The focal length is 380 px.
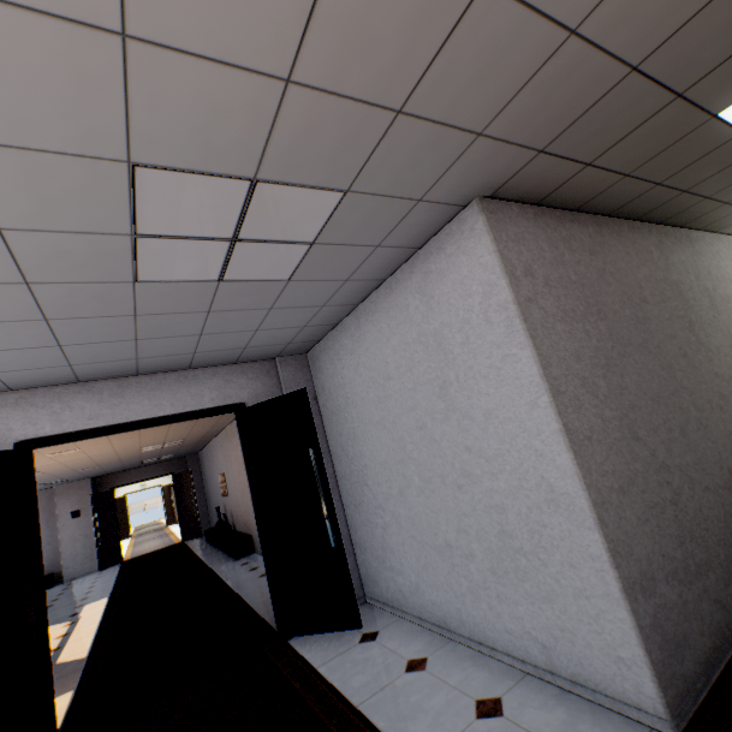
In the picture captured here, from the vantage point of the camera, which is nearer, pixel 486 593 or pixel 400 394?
pixel 486 593

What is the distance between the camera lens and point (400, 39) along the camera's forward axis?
1.32 metres

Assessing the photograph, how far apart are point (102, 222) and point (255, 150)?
819mm

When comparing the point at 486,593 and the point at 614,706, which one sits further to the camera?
the point at 486,593

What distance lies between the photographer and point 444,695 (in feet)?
8.45

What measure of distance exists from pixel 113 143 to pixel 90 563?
50.6 ft

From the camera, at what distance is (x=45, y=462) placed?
25.3 feet

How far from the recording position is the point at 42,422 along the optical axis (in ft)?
11.7

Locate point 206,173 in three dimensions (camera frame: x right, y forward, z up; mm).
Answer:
(-699, 1667, 843)

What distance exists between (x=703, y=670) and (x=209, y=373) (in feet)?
15.0

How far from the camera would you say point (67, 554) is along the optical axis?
484 inches

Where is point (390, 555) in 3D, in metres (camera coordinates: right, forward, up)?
(0.24, 3.89, -1.90)

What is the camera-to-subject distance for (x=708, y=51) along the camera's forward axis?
1.75m

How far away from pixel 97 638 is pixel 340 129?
24.6 feet

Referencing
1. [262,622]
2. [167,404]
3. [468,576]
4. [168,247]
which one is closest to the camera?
[168,247]

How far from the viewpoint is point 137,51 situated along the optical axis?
1141mm

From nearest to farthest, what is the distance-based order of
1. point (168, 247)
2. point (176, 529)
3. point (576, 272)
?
point (168, 247) < point (576, 272) < point (176, 529)

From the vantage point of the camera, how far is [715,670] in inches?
84.4

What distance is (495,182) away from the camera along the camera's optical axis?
7.63 ft

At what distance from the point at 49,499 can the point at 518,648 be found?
1554 cm

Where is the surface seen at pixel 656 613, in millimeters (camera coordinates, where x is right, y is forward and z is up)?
(1544, 2068, -1312)

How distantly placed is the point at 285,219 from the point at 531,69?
1.33 meters

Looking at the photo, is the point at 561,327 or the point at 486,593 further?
the point at 486,593
